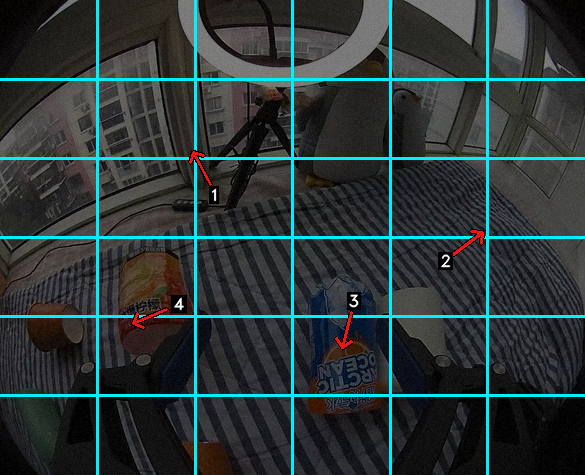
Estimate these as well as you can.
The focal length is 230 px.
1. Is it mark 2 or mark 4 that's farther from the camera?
Mark 2
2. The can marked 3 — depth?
About 169 millimeters
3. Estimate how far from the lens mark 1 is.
About 353 millimeters
